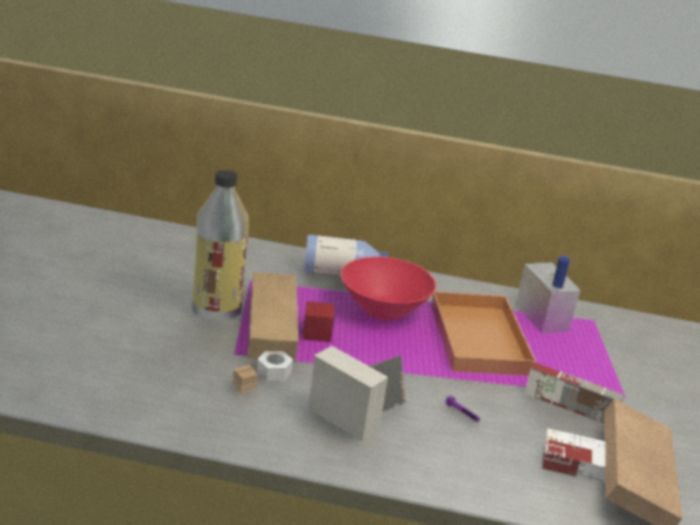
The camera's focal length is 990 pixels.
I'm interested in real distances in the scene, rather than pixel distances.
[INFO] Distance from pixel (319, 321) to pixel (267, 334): 82mm
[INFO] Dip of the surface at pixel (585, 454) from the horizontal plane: 1°
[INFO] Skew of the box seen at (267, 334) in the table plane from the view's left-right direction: 86°
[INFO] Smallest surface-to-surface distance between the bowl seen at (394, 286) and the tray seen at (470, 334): 19mm
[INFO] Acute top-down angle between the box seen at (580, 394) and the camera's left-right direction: 28°
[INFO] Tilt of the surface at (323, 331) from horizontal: 90°
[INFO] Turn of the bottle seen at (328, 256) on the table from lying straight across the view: 1°
